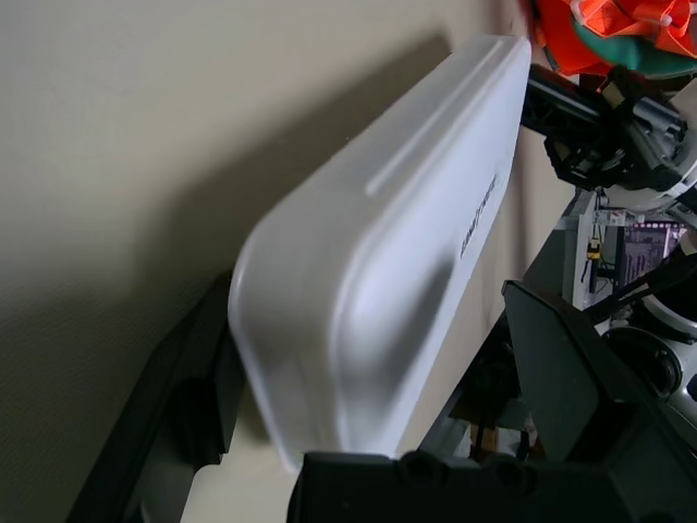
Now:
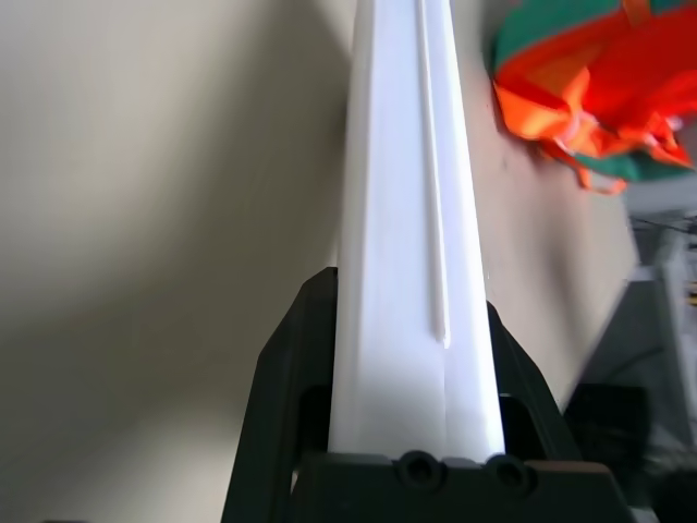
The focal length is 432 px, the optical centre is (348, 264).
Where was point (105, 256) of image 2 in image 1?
out of view
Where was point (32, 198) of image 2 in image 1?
out of view
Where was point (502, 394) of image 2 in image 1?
on the gripper
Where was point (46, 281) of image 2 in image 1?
out of view
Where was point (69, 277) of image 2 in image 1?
out of view
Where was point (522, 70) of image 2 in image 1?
out of view
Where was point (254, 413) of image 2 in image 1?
on the gripper
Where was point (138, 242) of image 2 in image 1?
out of view
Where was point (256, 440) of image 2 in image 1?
on the gripper
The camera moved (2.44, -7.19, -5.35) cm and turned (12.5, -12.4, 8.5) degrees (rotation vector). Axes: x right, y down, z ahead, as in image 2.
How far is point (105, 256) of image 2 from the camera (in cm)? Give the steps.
Same point in image 1: out of view, so can't triangulate
Estimated depth ≈ 12.7 cm
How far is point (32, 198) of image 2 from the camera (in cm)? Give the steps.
Same point in image 1: out of view, so can't triangulate
Estimated depth ≈ 11.7 cm
